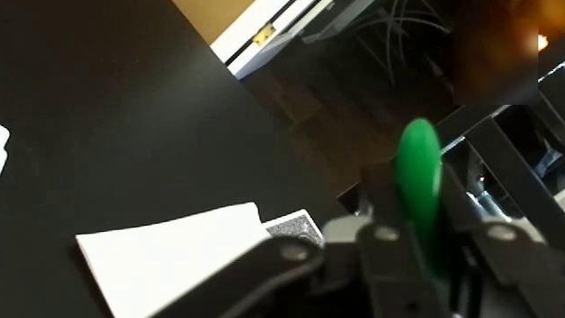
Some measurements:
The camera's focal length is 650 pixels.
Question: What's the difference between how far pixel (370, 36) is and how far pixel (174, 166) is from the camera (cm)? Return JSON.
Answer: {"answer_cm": 507.5}

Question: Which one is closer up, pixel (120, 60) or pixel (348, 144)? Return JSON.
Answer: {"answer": "pixel (120, 60)"}

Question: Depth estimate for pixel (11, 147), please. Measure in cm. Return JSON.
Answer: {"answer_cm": 34.0}

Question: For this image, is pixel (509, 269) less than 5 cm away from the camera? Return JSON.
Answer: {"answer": false}

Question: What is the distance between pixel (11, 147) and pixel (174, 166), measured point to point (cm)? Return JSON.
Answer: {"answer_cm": 12.6}

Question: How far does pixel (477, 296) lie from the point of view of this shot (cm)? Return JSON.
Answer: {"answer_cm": 12.6}

